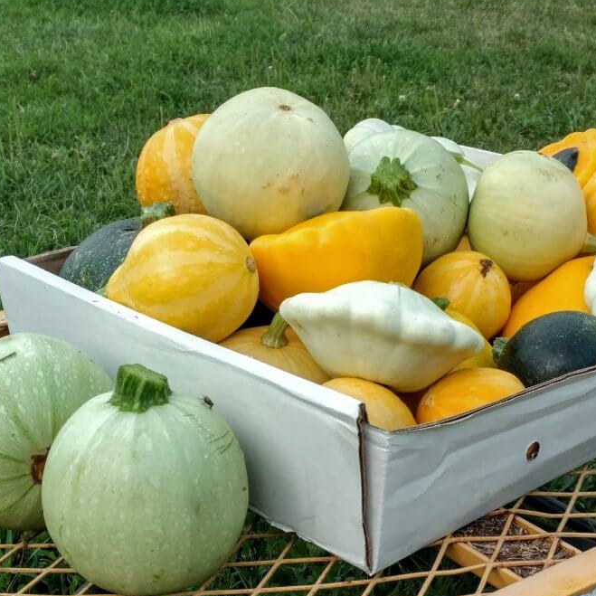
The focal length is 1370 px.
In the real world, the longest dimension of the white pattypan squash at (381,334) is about 143mm.
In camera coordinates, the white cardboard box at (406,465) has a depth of 867mm.
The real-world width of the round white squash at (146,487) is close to 131mm.
